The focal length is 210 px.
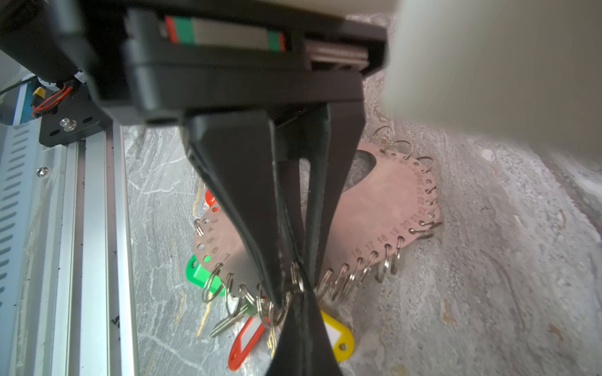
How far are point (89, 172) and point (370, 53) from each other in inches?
10.89

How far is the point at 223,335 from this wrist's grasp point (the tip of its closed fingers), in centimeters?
9.2

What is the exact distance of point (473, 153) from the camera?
0.596 feet

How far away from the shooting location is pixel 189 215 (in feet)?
0.608

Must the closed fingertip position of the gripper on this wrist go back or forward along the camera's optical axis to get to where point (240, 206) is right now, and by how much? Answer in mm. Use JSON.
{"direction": "back", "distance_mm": 29}

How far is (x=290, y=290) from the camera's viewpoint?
0.104 metres

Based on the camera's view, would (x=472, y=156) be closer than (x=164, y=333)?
No

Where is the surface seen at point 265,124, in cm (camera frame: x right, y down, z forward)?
(-1.1, -1.6, 6.1)

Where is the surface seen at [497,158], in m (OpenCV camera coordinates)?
(0.164, -0.019, 0.178)

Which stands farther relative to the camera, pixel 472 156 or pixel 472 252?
pixel 472 156

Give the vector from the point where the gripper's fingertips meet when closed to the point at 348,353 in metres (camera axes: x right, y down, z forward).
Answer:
(0.030, 0.050, 0.038)

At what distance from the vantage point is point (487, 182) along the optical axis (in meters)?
0.171

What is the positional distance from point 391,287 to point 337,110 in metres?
0.130

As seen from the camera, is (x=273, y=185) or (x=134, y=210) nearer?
(x=273, y=185)

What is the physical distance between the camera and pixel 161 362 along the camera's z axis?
0.481ft

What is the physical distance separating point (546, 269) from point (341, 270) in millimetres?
147

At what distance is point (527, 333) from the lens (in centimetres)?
13.3

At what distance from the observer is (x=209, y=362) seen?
0.144m

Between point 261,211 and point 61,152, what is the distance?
11.33 inches

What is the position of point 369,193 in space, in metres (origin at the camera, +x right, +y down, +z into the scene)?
(0.047, 0.007, 0.147)

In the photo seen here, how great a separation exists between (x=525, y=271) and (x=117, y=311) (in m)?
0.300

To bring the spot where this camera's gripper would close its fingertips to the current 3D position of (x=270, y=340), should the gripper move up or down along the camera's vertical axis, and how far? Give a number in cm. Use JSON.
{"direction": "down", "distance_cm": 5.1}

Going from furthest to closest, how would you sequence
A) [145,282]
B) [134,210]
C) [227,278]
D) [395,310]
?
1. [134,210]
2. [145,282]
3. [395,310]
4. [227,278]

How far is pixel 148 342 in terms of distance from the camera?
0.152 metres

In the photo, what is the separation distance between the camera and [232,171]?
0.060 meters

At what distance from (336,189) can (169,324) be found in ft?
0.530

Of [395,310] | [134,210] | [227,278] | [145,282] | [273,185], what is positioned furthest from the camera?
[134,210]
